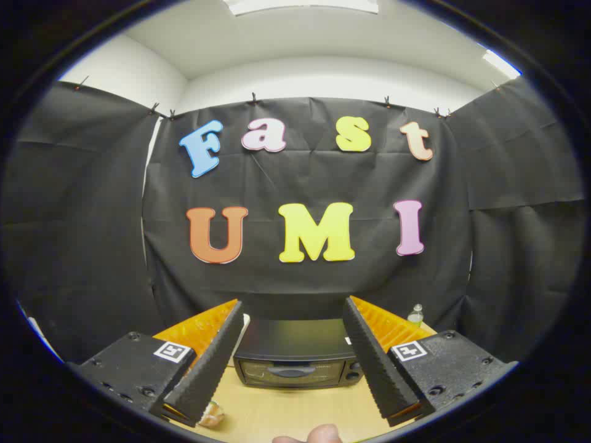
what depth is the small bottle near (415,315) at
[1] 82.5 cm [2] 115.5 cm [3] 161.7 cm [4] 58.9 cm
[4] 58.9 cm
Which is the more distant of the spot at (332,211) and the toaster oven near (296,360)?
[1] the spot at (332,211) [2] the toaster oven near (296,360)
[1] the spot at (332,211)
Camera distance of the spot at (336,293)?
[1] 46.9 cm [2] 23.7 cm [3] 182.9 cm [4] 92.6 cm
[4] 92.6 cm
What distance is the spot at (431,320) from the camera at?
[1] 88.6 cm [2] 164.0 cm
[1] 88.6 cm
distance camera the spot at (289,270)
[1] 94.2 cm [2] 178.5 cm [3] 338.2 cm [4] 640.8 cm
[1] 94.2 cm
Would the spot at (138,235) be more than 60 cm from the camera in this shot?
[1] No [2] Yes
[2] Yes
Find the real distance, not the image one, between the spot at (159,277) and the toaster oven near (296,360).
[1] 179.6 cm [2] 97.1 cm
[2] 97.1 cm
